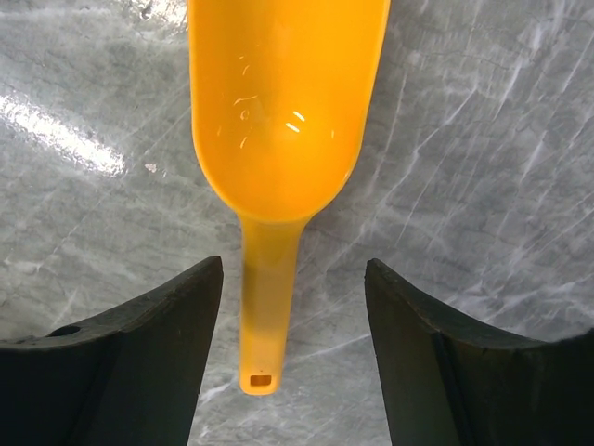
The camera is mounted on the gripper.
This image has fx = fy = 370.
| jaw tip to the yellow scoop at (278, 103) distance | 6.3 centimetres |
